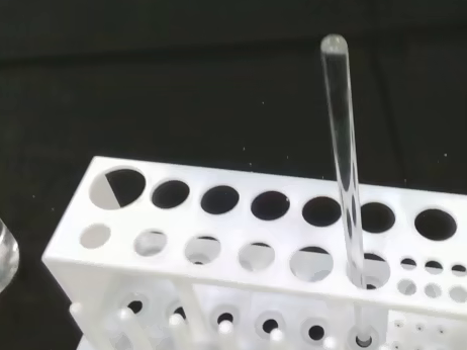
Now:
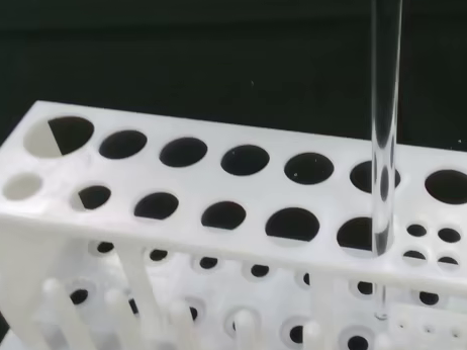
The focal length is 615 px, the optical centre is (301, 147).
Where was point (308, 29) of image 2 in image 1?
[310, 47]
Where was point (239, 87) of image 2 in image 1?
[252, 108]
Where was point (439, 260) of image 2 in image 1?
[425, 288]
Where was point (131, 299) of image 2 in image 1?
[180, 307]
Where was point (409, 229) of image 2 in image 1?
[403, 262]
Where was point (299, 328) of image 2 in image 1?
[316, 328]
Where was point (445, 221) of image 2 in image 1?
[430, 255]
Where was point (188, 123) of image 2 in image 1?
[221, 173]
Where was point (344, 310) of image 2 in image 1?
[352, 312]
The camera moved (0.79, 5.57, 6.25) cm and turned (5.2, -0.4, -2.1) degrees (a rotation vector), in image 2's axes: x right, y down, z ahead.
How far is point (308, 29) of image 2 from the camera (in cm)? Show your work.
Same point in image 1: (310, 47)
Lens distortion: small
Without the rotation = (310, 47) rotated by (-5.2, 0.4, 2.1) degrees = (317, 104)
Disparity in y = 104 - 29 = 75 px
Pixels from centre = 104 - 147 = -43 px
Depth = (focal length * move down - pixels from centre * move ahead) / disparity = (615 * 5.57 - (-43) * 6.25) / 75 = (3425.55 - (-268.75)) / 75 = 3694.3 / 75 = 49.3 cm
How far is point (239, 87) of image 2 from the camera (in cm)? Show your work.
Same point in image 1: (252, 108)
Lens distortion: small
Without the rotation = (252, 108) rotated by (-5.2, 0.4, 2.1) degrees = (257, 162)
Disparity in y = 162 - 87 = 75 px
Pixels from centre = 162 - 147 = 15 px
Depth = (focal length * move down - pixels from centre * move ahead) / disparity = (615 * 5.57 - 15 * 6.25) / 75 = (3425.55 - 93.75) / 75 = 3331.8 / 75 = 44.4 cm
